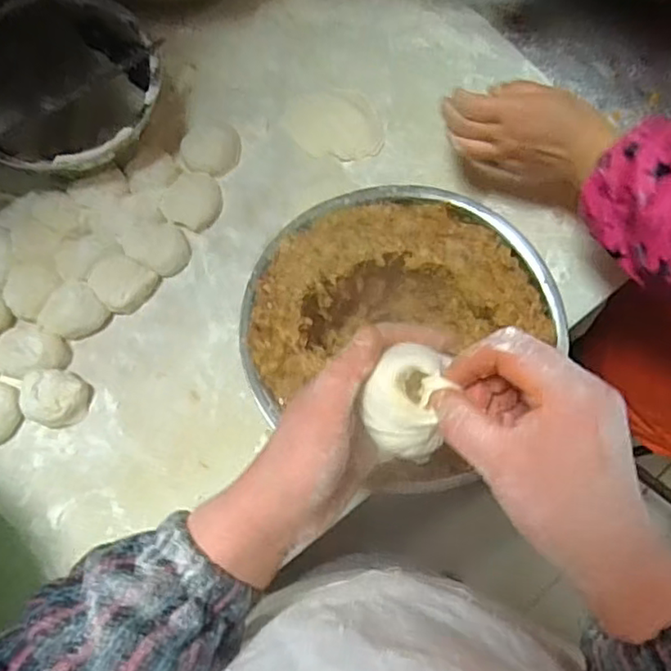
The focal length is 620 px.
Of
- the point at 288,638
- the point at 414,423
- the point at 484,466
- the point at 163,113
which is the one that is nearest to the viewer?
the point at 288,638

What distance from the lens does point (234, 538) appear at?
304 mm

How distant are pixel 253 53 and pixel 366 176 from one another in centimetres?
19.7

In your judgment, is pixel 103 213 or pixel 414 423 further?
pixel 103 213

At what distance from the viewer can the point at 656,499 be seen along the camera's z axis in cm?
130.6

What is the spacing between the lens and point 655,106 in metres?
0.69

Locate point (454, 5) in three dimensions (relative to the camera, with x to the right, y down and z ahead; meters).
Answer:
(0.138, -0.383, 0.724)

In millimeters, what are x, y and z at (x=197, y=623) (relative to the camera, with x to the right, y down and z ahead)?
(-65, 136, 295)

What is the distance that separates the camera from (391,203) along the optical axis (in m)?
0.54

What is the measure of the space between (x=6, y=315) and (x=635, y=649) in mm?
555

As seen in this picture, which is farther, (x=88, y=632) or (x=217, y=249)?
(x=217, y=249)

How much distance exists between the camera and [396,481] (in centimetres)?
46.8

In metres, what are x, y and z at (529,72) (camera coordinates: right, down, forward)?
(0.215, -0.292, 0.693)

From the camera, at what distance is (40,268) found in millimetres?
586

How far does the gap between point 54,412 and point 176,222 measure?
210 mm

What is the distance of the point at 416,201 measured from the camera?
1.786 ft

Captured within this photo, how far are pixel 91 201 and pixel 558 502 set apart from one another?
0.51m

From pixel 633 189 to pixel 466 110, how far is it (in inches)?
6.18

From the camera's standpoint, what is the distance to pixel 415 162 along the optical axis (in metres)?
0.65

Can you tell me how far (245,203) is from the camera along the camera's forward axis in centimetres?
63.5

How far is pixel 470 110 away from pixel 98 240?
1.182 ft

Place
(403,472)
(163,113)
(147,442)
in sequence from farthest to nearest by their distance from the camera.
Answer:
(163,113)
(147,442)
(403,472)

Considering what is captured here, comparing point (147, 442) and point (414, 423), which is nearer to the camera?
point (414, 423)
